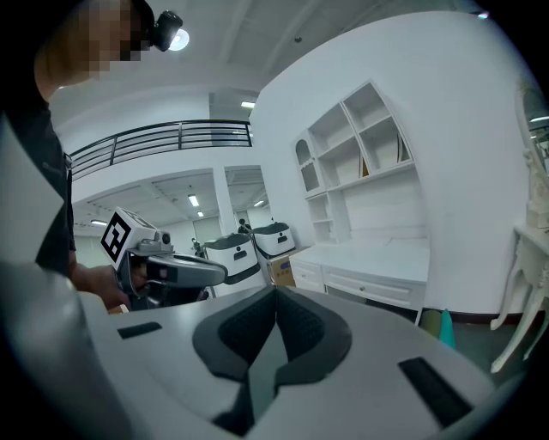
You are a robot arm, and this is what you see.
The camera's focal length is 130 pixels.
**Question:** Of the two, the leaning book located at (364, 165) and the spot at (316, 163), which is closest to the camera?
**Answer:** the leaning book located at (364, 165)

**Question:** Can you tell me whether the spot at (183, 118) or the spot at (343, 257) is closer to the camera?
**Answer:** the spot at (343, 257)

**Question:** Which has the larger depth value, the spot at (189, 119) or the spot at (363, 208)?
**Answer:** the spot at (189, 119)

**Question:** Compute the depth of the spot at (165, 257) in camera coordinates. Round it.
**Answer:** 15cm

